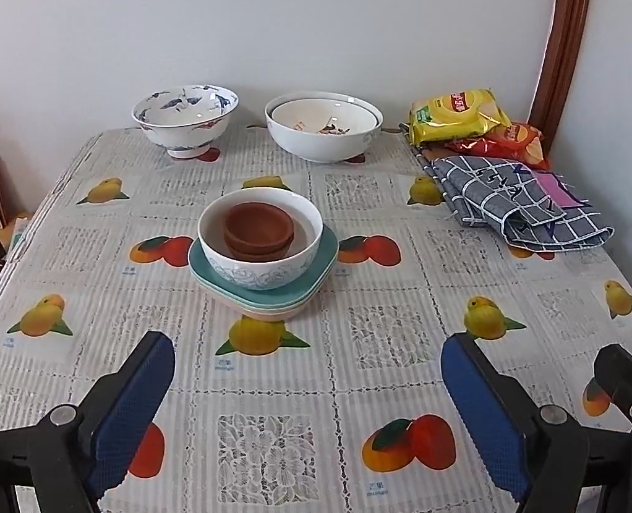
Q1. Let me know whether the spot at (316,116) is farther from the camera than 100 centimeters.
A1. no

Q2. Tell me which of the spot at (481,512) and the spot at (72,442) sits nearer to the lens.
A2. the spot at (72,442)

Q3. distance from camera to the spot at (489,343)?
A3. 36.7 centimeters

Q4. Which one is closer up, the spot at (106,282) or the spot at (506,497)?
A4. the spot at (506,497)

Q5. How far do you reckon the spot at (72,442) is from the spot at (520,232)?
A5. 53.5 centimeters

Q6. What is the depth value of the spot at (520,232)?
A6. 47.4 centimeters

